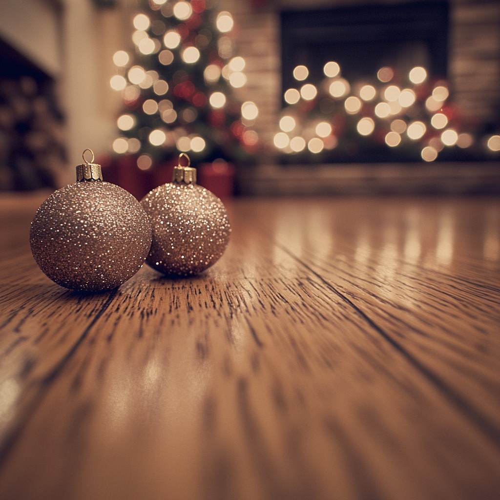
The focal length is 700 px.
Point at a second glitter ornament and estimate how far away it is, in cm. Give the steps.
Position in the image: (185, 224)
Opposite edges: (181, 153), (188, 274)
Apparent size = sqrt((188 - 181)^2 + (274 - 153)^2) = 121 px
True size ≈ 6.7 cm
Distance = focal length * true size / apparent size = 700 * 6.7 / 121 = 38.8 cm
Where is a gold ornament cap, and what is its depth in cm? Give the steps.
Position in the image: (88, 169)
Opposite edges: (87, 147), (89, 181)
Apparent size = sqrt((89 - 87)^2 + (181 - 147)^2) = 34 px
True size ≈ 1.7 cm
Distance = focal length * true size / apparent size = 700 * 1.7 / 34 = 35.0 cm
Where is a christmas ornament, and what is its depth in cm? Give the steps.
Position in the image: (90, 233)
Opposite edges: (82, 289), (92, 152)
Apparent size = sqrt((92 - 82)^2 + (289 - 152)^2) = 137 px
True size ≈ 6.7 cm
Distance = focal length * true size / apparent size = 700 * 6.7 / 137 = 34.2 cm
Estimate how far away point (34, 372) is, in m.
0.257
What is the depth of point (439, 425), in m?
0.223
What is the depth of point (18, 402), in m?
0.238
